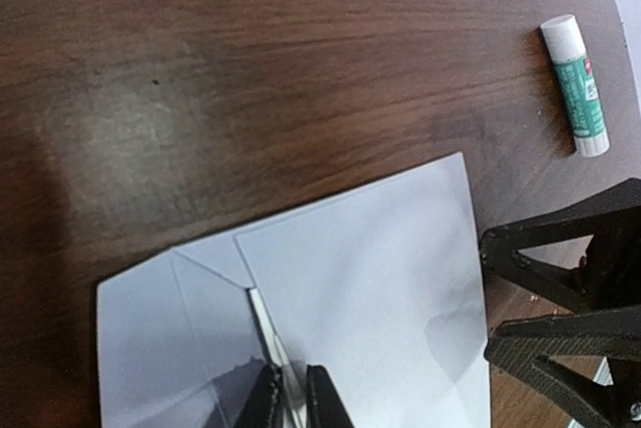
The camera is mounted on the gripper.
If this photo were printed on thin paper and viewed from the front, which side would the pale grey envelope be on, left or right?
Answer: left
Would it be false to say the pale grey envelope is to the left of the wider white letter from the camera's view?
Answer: no
